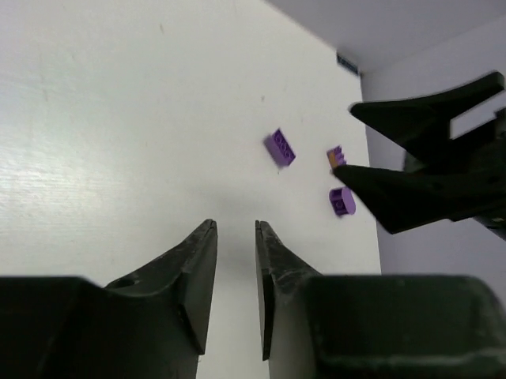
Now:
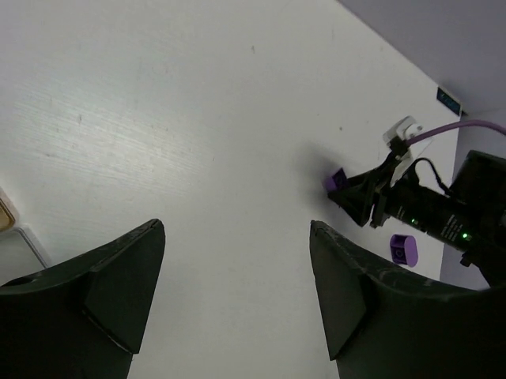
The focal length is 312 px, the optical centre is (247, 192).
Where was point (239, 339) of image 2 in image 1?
[215, 321]
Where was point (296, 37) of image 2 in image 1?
[202, 15]
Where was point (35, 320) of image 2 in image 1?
on the gripper
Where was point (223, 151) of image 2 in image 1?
[155, 135]
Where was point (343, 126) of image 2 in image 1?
[264, 96]
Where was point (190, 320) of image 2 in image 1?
hidden
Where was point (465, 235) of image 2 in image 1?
moved
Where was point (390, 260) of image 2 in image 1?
[333, 213]
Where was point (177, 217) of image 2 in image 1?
[122, 211]
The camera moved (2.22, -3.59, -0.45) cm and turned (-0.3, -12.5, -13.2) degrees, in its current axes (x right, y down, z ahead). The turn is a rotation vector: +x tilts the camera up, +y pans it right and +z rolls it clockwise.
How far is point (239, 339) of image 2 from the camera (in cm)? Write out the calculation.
Match in image 1: (215, 321)
Lens distortion: small
Corrected for the turn = (215, 321) rotated by (0.3, 12.5, 13.2) degrees = (254, 315)
Disparity in y = 315 - 339 = -24 px
Pixels from centre = 315 - 192 = 123 px
Depth = (focal length * move down - pixels from centre * move ahead) / disparity = (312 * (-3.59) - 123 * (-0.45)) / (-24) = (-1120.08 - (-55.35)) / (-24) = -1064.73 / (-24) = 44.4 cm
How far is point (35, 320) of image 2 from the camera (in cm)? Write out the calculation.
Match in image 1: it moves with the camera, so can't triangulate
Estimated depth: about 6.0 cm
